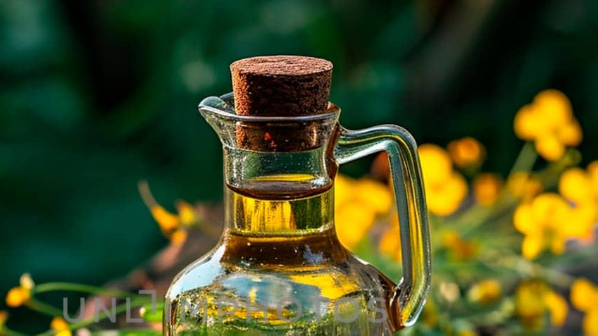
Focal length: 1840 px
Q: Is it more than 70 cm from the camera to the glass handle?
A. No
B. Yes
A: A.
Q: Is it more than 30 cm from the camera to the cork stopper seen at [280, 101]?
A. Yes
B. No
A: A.
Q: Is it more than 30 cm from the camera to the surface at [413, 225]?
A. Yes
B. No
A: A.
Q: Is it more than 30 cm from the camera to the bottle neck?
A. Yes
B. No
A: A.
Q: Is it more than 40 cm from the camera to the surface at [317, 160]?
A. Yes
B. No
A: A.
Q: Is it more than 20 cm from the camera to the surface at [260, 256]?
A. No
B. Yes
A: B.
